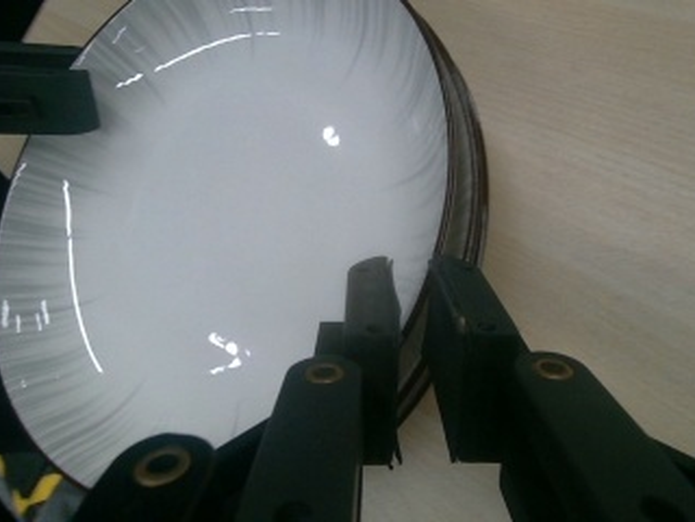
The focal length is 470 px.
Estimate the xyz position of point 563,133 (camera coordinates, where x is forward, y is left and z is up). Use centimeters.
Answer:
(14.9, -7.0, 4.1)

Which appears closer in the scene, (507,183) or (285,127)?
(507,183)

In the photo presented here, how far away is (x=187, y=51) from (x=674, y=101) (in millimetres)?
177

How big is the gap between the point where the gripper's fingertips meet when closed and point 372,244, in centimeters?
5.1

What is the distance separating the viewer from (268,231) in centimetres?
18.4

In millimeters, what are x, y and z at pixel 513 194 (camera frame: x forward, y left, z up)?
(153, -55, 22)

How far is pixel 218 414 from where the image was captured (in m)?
0.17

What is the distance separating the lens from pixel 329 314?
0.17 m

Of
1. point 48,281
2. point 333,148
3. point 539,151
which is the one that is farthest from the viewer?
point 48,281

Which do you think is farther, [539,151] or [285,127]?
[285,127]

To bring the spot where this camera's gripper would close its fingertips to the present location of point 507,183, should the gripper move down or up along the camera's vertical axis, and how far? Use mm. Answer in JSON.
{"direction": "up", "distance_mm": 32}

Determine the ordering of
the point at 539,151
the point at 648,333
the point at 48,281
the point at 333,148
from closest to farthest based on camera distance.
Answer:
the point at 648,333
the point at 539,151
the point at 333,148
the point at 48,281

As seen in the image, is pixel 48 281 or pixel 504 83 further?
pixel 48 281

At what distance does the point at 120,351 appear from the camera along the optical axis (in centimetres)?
19.5

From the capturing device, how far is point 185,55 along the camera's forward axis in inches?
7.72

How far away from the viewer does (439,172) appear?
0.454ft

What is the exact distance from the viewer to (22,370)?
0.612ft

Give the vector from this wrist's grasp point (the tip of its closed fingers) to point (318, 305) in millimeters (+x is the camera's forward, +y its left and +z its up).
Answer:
(57, 24, -9)

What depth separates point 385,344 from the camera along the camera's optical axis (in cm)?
7.6

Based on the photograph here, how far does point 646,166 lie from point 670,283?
1.40 inches

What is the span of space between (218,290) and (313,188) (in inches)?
2.20

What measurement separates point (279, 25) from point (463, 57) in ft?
0.23

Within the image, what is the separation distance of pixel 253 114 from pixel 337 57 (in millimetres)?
43

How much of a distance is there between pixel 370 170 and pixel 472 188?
5.3cm

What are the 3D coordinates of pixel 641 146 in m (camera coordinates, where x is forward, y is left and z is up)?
(0.137, -0.088, 0.034)

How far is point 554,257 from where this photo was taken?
0.467 feet

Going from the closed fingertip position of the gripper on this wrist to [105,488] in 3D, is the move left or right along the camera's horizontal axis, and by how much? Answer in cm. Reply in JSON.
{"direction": "left", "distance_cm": 4.0}
